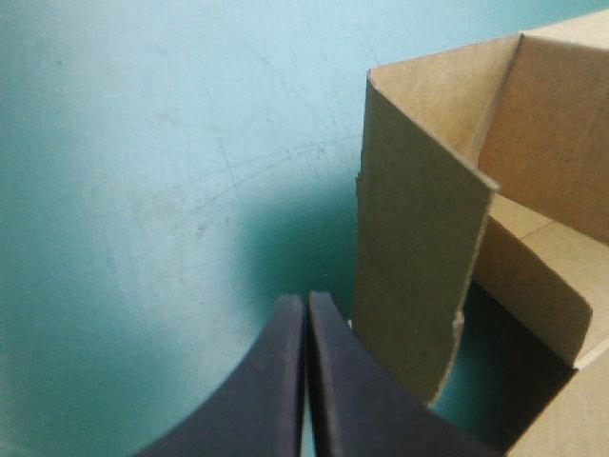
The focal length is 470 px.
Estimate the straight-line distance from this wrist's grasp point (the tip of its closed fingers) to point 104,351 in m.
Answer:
0.20

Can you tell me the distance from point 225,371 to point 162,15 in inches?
10.07

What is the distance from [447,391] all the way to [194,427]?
32.2cm

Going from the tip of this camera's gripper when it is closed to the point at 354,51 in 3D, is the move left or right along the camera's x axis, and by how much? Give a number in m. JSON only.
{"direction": "right", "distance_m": 0.044}

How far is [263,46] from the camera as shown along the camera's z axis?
1.223 feet

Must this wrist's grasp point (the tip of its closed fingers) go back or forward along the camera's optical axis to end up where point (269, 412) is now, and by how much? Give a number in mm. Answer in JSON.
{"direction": "back", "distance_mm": 51}

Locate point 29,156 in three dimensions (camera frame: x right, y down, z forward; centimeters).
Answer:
(-16.6, -3.0, 29.1)

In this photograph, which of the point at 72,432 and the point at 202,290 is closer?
the point at 72,432

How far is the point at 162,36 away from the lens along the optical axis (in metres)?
0.34

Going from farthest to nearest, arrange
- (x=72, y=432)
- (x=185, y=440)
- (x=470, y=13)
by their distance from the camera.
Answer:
(x=470, y=13) > (x=72, y=432) > (x=185, y=440)

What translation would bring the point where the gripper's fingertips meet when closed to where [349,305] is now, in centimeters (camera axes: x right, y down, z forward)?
(3.3, 4.0, 21.4)

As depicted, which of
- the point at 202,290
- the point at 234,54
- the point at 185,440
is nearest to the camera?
the point at 185,440

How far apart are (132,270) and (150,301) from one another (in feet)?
0.07

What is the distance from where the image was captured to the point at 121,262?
0.958 ft

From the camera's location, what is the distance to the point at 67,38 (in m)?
0.32

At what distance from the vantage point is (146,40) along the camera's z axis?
1.113 ft

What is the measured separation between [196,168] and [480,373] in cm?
25.9

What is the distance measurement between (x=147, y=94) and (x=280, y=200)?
118 mm

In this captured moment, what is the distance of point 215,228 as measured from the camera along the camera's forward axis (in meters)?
0.32

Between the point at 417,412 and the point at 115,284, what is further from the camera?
the point at 115,284

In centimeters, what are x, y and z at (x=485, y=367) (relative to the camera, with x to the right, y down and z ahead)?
(14.0, 12.3, 35.9)

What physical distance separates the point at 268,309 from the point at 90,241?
0.393 ft

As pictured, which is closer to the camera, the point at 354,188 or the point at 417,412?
the point at 417,412

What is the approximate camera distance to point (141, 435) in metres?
0.27

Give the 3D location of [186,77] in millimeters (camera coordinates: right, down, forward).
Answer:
(-82, -93, 342)

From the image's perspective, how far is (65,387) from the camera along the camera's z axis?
10.40 inches

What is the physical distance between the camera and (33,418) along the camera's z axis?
255 mm
